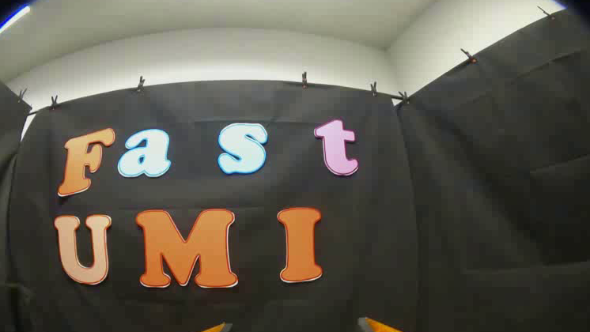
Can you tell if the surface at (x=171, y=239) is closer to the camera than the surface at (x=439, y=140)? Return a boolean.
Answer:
true
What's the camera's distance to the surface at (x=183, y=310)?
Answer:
0.785 metres
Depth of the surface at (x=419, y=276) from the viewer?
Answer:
1.100 metres
